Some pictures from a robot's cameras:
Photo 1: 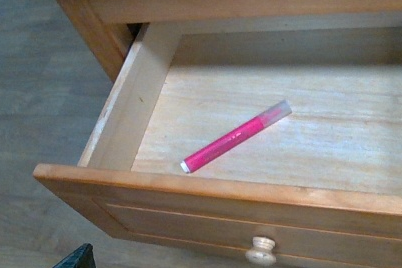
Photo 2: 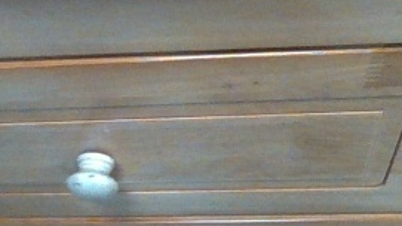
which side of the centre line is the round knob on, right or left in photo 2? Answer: left
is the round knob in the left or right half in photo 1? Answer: right
